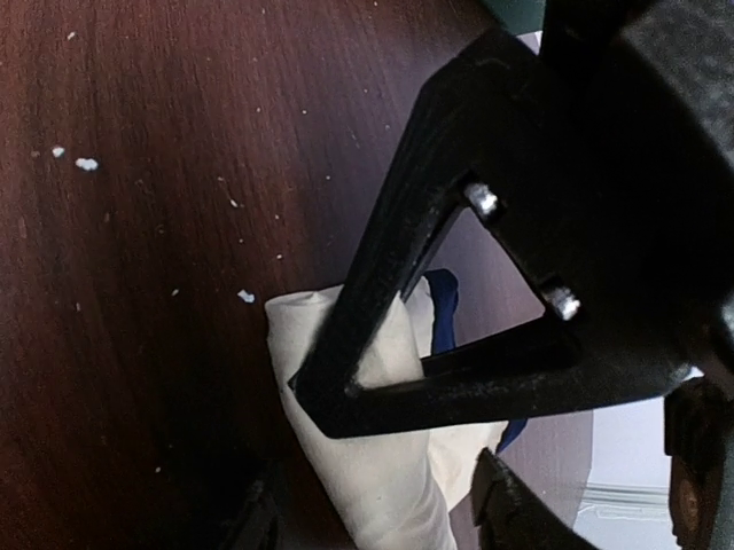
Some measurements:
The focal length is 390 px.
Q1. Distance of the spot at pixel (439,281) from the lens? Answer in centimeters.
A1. The camera is 14.3 centimeters from the spot at pixel (439,281).

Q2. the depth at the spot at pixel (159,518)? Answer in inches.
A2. It's roughly 2.7 inches from the lens.

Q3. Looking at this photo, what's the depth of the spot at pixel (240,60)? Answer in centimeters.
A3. Maybe 9.5 centimeters.

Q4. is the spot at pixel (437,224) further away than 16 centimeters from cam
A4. nope

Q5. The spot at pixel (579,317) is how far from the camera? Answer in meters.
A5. Maybe 0.055 meters.

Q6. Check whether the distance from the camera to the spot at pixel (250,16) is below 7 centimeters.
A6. nope

